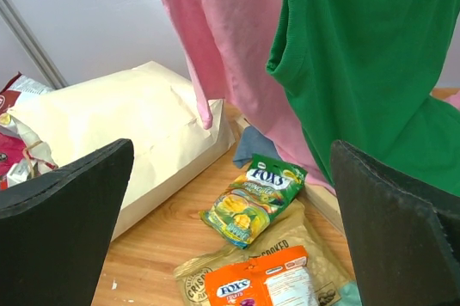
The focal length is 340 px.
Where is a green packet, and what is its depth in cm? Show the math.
Location: (260, 192)
Opposite edges: (220, 234), (287, 162)
Span in the image = √((287 - 220)² + (234 - 162)²) = 98 px
Physical span ≈ 15.2 cm
Distance = focal length · physical span / span in the image = 340 · 15.2 / 98 = 52.7 cm
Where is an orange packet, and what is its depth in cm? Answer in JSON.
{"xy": [266, 283], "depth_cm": 40.4}
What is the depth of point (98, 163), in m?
0.12
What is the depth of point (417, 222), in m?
0.08
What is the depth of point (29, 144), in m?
0.60
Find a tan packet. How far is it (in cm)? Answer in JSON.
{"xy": [290, 230], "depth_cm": 46.6}
